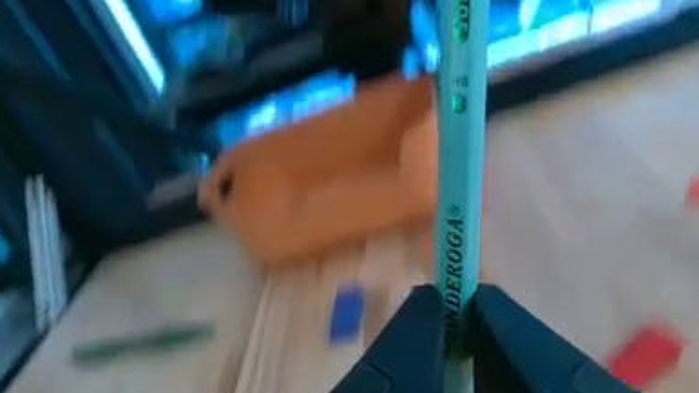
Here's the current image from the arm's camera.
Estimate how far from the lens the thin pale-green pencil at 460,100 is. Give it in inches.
3.4
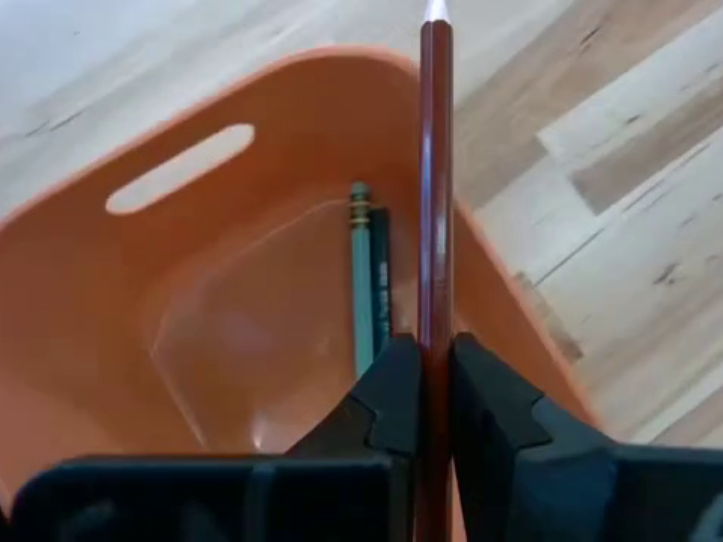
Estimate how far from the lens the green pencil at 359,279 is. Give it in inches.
7.5
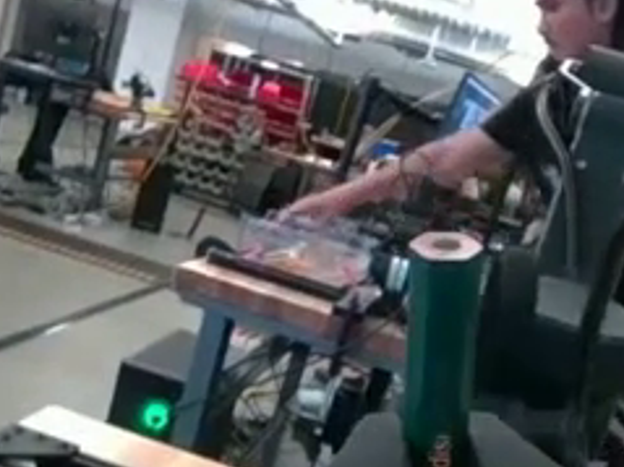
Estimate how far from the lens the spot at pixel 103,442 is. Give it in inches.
29.8
